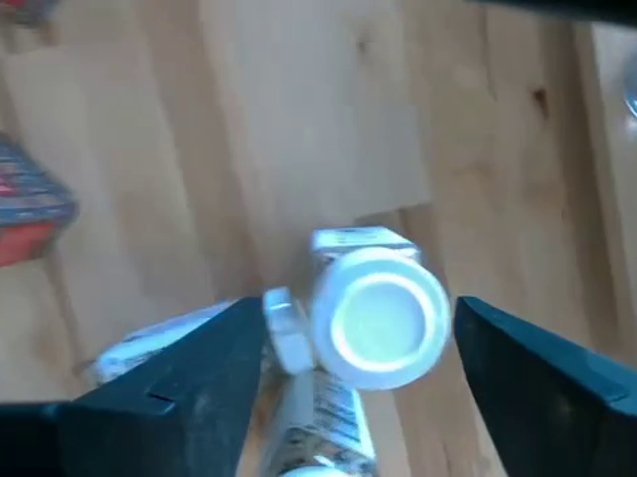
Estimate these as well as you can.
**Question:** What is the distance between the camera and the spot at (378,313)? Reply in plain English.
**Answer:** Around 0.132 metres.

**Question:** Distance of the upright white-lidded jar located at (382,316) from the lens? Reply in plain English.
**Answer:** The camera is 0.132 metres from the upright white-lidded jar located at (382,316).

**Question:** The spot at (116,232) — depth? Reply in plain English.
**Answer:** Somewhere near 0.237 metres.

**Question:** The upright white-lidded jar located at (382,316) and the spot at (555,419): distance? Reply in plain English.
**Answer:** My estimate is 0.067 metres.

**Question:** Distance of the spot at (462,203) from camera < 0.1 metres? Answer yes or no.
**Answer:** No.

